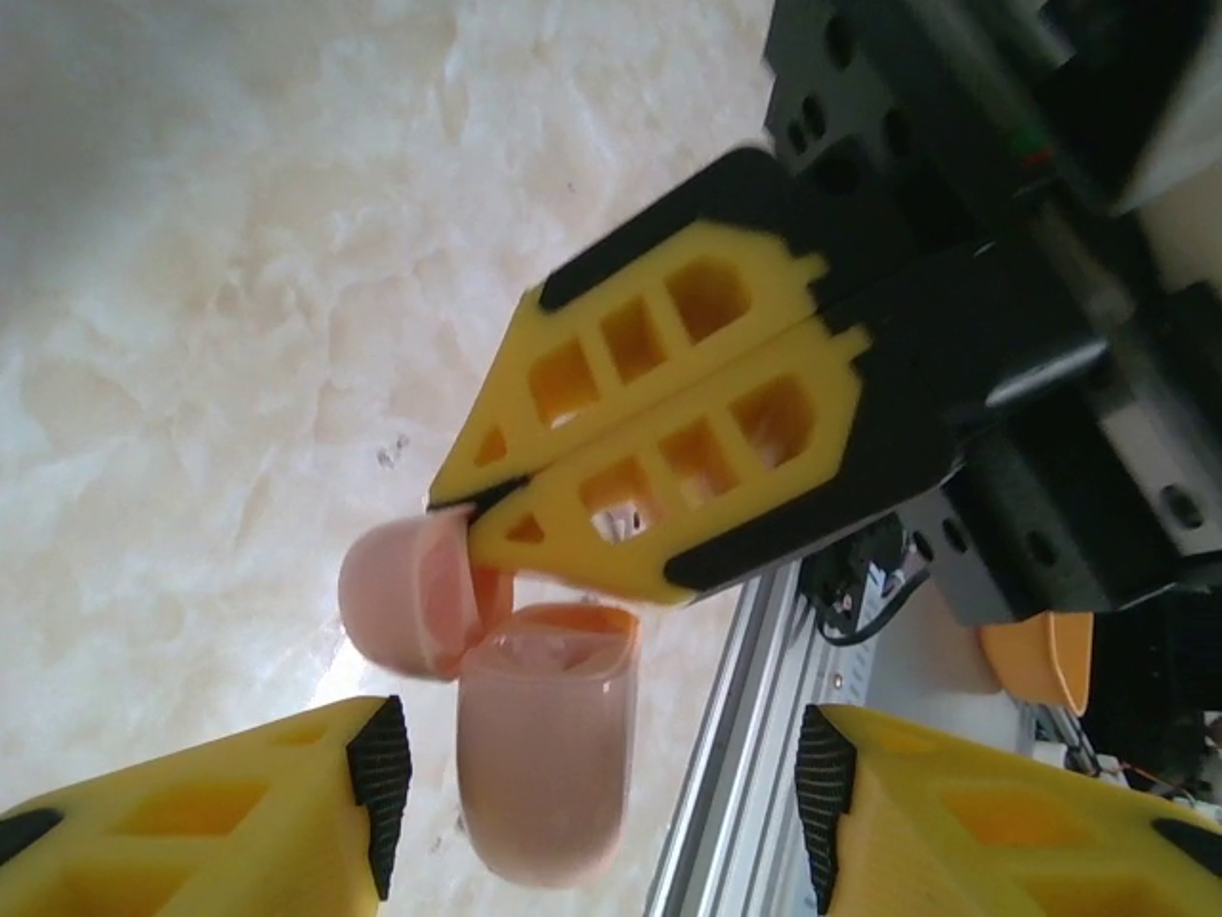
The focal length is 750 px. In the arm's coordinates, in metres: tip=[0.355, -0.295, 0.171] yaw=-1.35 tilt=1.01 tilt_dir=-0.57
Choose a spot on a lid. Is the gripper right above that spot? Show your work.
Lid: at (411, 597)
Spot straight below the gripper: (604, 739)
Gap right in the picture ≈ -0.020 m
Gap up in the picture ≈ 0.018 m
Picture right, in the arm's axes = (cos(yaw), sin(yaw)) = (cos(-1.35), sin(-1.35)) = (0.219, -0.976)
Picture up, in the arm's axes = (-sin(yaw), cos(yaw)) = (0.976, 0.219)
Move = gap right × picture right + gap up × picture up = -0.020 × (0.219, -0.976) + 0.018 × (0.976, 0.219) = (0.013, 0.023) m
Target = tip + move = (0.355, -0.295) + (0.013, 0.023) = (0.368, -0.272) m
Length of the move = √(0.013² + 0.023²) = 0.026 m
Lined up (within 0.02 m)? 0.026 ≥ 0.02, so no
